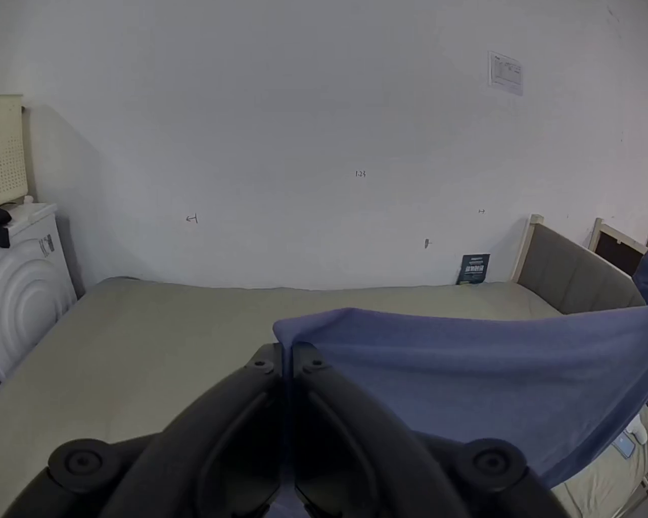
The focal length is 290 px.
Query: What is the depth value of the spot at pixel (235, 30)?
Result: 74.0 cm
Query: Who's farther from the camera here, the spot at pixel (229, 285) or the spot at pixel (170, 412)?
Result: The spot at pixel (229, 285)
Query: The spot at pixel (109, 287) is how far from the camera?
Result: 93.7 cm
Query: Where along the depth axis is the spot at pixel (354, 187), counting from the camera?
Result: 106.0 cm
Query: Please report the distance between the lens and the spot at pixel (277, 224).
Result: 107.8 cm
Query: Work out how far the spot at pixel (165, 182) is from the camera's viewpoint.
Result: 94.1 cm
